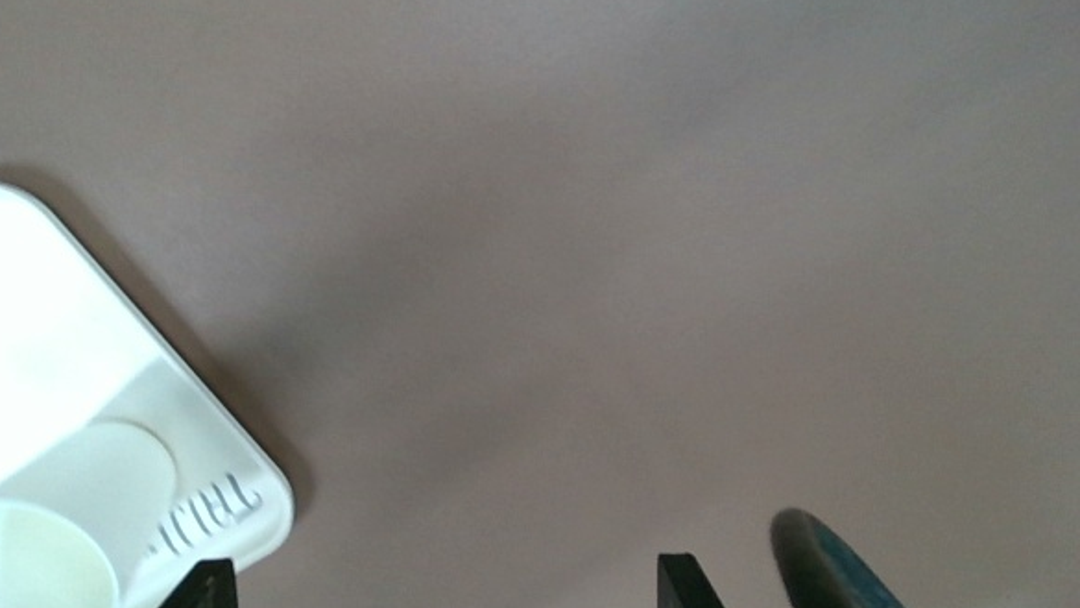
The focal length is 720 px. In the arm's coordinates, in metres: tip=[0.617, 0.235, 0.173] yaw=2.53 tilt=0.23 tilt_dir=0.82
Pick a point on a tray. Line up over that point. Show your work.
Tray: pixel (23, 348)
Going straight down, the gripper lands at: (478, 306)
Error right in the picture ≈ -0.214 m
Error up in the picture ≈ -0.018 m
Picture right, in the arm's axes = (cos(yaw), sin(yaw)) = (cos(2.53), sin(2.53)) = (-0.819, 0.574)
Picture up, in the arm's axes = (-sin(yaw), cos(yaw)) = (-0.574, -0.819)
Move = error right × picture right + error up × picture up = -0.214 × (-0.819, 0.574) + (-0.018) × (-0.574, -0.819) = (0.186, -0.108) m
New position = tip + move = (0.617, 0.235) + (0.186, -0.108) = (0.803, 0.127) m
Length of the move = √(0.186² + (-0.108)²) = 0.215 m
Already lined up (within 0.02 m)? 0.215 ≥ 0.02, so no
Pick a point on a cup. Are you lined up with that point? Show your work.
Cup: pixel (69, 542)
Going straight down, the gripper lands at: (478, 306)
Error right in the picture ≈ -0.167 m
Error up in the picture ≈ -0.078 m
Picture right, in the arm's axes = (cos(yaw), sin(yaw)) = (cos(2.53), sin(2.53)) = (-0.819, 0.574)
Picture up, in the arm's axes = (-sin(yaw), cos(yaw)) = (-0.574, -0.819)
Move = error right × picture right + error up × picture up = -0.167 × (-0.819, 0.574) + (-0.078) × (-0.574, -0.819) = (0.182, -0.032) m
New position = tip + move = (0.617, 0.235) + (0.182, -0.032) = (0.799, 0.203) m
Length of the move = √(0.182² + (-0.032)²) = 0.185 m
Lined up (within 0.02 m)? 0.185 ≥ 0.02, so no
